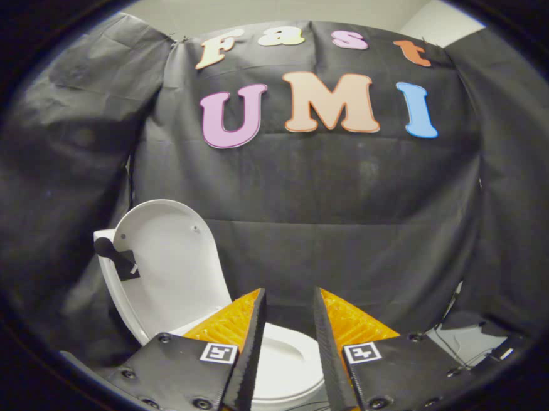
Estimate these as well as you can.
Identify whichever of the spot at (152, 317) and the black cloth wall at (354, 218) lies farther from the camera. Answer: the black cloth wall at (354, 218)
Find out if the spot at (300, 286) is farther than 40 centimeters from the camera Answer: yes
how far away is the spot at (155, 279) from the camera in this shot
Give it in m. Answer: approximately 0.436 meters
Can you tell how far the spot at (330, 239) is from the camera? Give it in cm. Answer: approximately 69.0 centimeters
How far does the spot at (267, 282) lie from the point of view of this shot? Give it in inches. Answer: approximately 29.0 inches
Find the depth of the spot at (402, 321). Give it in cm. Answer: approximately 62.3 centimeters
